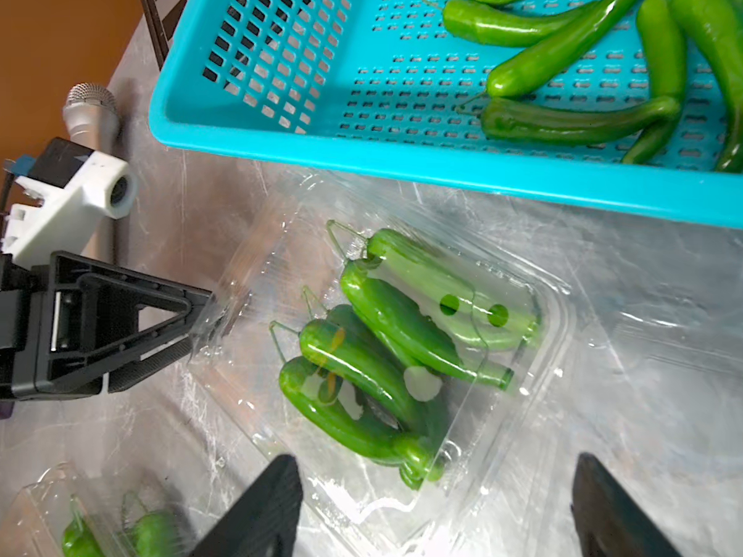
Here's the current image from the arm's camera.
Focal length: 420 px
the teal perforated basket at (431, 168) from gripper fingertips (cm):
9.5
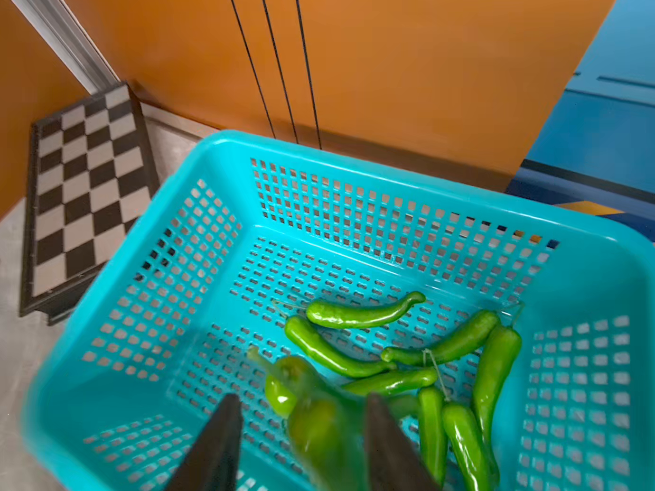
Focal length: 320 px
the teal basket at (594, 245) from gripper fingertips (cm):
22.2
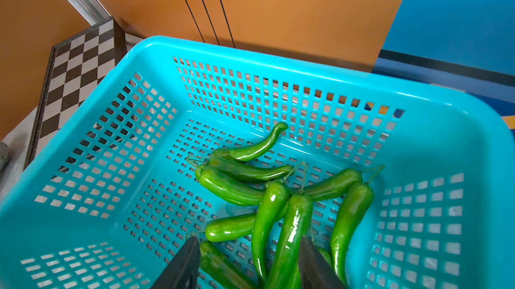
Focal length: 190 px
the teal basket at (276, 61) from gripper fingertips (cm):
14.9
